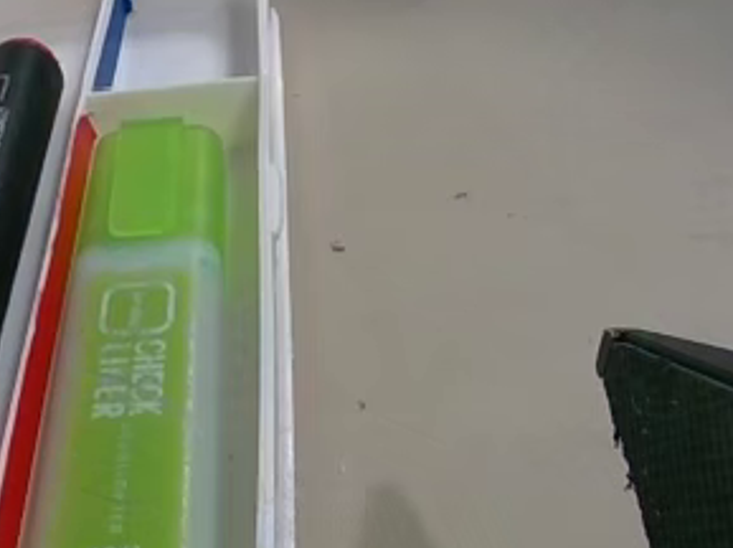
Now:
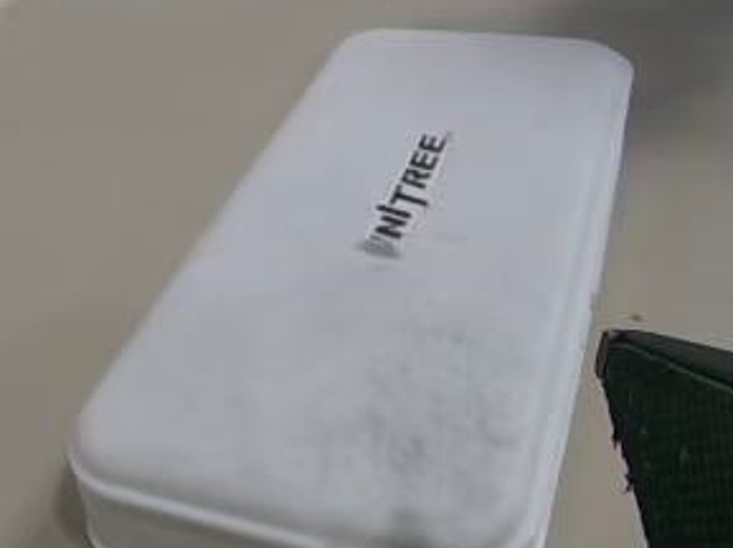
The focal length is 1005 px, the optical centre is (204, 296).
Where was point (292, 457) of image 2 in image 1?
out of view
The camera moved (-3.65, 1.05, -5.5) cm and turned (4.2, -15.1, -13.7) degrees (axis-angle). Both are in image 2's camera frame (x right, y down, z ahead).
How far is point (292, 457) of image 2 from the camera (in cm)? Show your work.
In image 1: out of view, so can't triangulate
Estimated depth ≈ 16.1 cm
